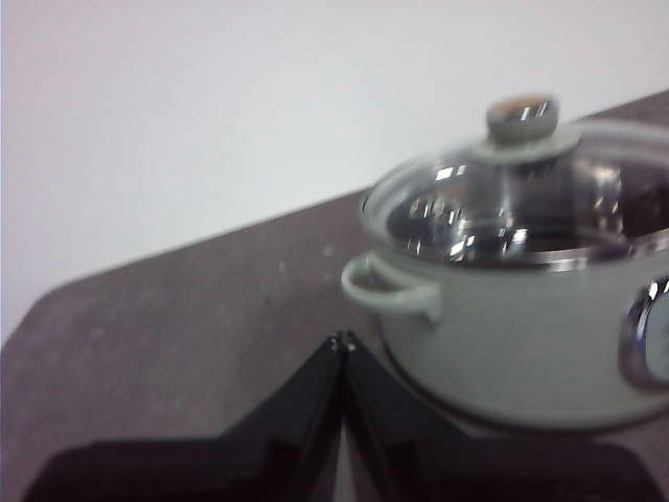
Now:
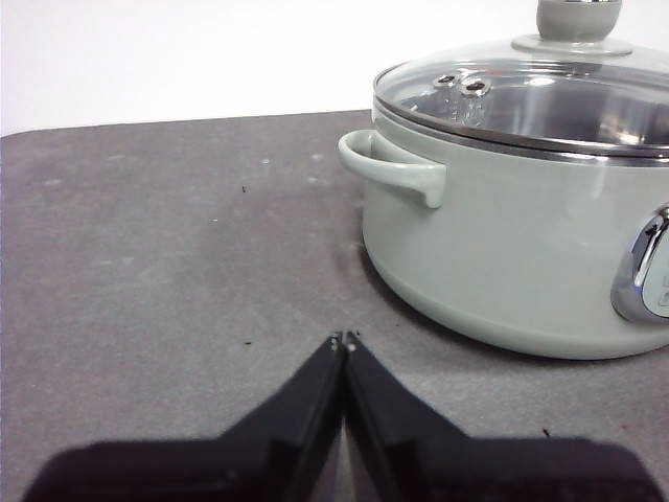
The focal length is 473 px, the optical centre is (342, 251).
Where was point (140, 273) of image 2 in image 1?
[191, 414]
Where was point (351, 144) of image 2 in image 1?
[353, 277]
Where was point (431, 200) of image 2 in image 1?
[432, 316]
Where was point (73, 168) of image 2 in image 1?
[112, 314]
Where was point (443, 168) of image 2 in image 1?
[437, 286]
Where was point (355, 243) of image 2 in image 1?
[379, 338]
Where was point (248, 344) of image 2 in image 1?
hidden
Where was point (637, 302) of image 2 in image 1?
[645, 371]
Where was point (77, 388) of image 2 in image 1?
out of view
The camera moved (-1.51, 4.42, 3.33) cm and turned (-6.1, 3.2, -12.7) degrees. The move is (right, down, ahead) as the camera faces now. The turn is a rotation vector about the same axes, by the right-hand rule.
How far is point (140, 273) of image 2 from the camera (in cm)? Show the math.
In image 1: (191, 414)
Lens distortion: small
Without the rotation = (191, 414) rotated by (6.1, -3.2, 12.7) degrees = (139, 323)
Shift in y = 323 − 273 = 50 px
Pixels from centre = 323 − 251 = 72 px
Depth = (focal length × move down − pixels from centre × move ahead) / shift = (473 × 4.42 − 72 × 3.33) / 50 = (2090.66 − 239.76) / 50 = 1850.9 / 50 = 37.0 cm
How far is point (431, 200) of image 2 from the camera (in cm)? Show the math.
In image 1: (432, 316)
Lens distortion: small
Without the rotation = (432, 316) rotated by (6.1, -3.2, 12.7) degrees = (394, 280)
Shift in y = 280 − 200 = 80 px
Pixels from centre = 280 − 251 = 29 px
Depth = (focal length × move down − pixels from centre × move ahead) / shift = (473 × 4.42 − 29 × 3.33) / 80 = (2090.66 − 96.57) / 80 = 1994.09 / 80 = 24.9 cm
